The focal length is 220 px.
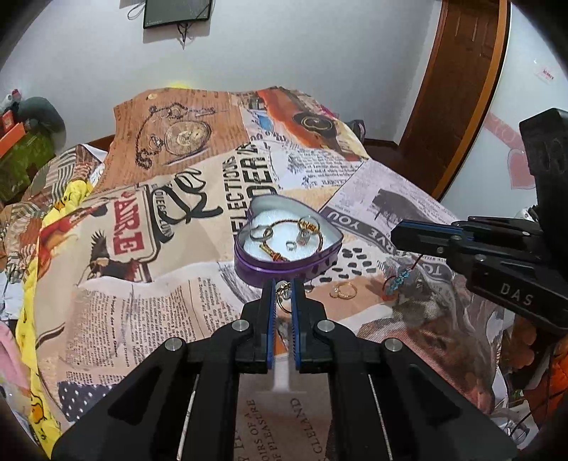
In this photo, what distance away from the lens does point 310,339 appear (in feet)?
0.243

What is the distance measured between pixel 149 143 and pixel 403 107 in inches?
88.75

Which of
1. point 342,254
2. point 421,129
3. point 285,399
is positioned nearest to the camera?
point 285,399

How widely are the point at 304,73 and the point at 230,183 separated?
1.448 m

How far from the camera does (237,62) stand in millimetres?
1073

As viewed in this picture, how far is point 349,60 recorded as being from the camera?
1.252 meters

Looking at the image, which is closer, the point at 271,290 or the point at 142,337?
the point at 271,290

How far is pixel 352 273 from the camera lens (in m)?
0.207

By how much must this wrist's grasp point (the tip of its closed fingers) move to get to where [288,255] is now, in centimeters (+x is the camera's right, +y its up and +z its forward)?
(0.3, 1.1, 5.9)

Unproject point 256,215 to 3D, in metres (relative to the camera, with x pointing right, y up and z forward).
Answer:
(-0.029, 0.013, 0.219)

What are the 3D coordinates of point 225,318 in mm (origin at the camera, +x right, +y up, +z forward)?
(-45, -70, 153)

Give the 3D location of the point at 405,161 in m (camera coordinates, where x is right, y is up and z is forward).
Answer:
(1.235, 0.688, 1.925)

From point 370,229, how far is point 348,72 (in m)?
1.677

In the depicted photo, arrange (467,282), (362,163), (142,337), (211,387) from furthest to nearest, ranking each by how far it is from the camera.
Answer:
(362,163) > (142,337) > (467,282) > (211,387)

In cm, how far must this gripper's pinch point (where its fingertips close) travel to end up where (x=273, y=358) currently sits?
6.0

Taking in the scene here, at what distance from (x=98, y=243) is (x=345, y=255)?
29.3cm

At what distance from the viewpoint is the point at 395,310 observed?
0.539ft

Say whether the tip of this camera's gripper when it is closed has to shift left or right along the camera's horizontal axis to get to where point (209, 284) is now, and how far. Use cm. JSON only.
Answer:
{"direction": "left", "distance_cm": 6.4}

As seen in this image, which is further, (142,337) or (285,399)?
(142,337)

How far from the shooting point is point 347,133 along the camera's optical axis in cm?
70.3

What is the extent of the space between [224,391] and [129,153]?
0.611m

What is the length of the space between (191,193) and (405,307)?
0.306 m

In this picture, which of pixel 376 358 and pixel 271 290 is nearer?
pixel 376 358

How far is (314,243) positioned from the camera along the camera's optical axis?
0.201 meters

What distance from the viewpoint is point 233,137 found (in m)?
0.488

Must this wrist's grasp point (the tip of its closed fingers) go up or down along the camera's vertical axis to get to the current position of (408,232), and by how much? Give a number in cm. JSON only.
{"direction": "up", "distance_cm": 3.2}

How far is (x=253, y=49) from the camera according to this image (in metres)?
1.029
